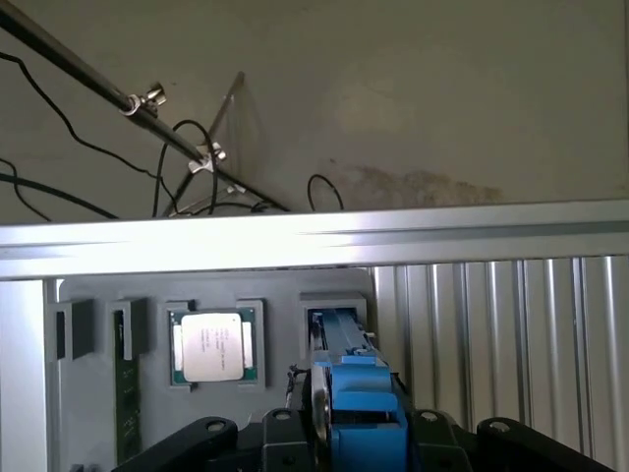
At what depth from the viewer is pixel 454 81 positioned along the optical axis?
1.13 metres

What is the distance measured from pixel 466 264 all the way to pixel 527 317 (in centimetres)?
5.5

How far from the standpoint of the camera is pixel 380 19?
1.14 meters

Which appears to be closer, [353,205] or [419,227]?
[419,227]

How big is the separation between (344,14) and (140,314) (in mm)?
1165

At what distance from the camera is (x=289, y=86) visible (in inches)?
44.38

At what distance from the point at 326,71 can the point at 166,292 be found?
1032 mm

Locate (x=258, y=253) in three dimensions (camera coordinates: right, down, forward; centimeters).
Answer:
(-3.7, 0.9, 26.2)

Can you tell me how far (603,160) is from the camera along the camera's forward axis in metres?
1.12

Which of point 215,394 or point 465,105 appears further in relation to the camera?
point 465,105

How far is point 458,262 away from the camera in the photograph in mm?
264

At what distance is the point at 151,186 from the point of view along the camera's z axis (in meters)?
1.11

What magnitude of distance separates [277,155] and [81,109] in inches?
23.47

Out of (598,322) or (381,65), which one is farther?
(381,65)

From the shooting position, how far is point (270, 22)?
1135mm

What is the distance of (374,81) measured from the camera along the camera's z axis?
1.13m

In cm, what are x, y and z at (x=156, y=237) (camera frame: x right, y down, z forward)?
(-10.7, -0.2, 26.3)
